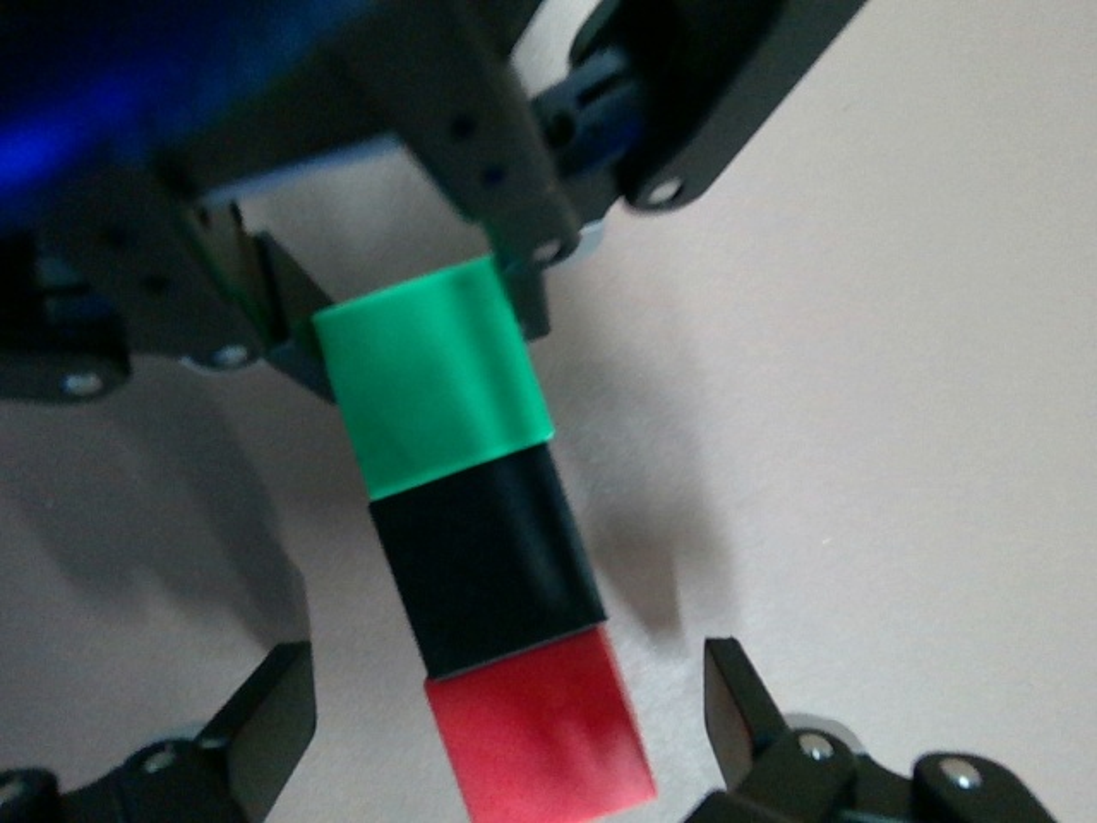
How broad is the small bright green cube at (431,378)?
3.8 centimetres
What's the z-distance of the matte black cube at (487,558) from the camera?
13.0 centimetres
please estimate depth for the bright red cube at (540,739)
13.2 centimetres
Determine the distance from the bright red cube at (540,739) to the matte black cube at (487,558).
3.9 centimetres
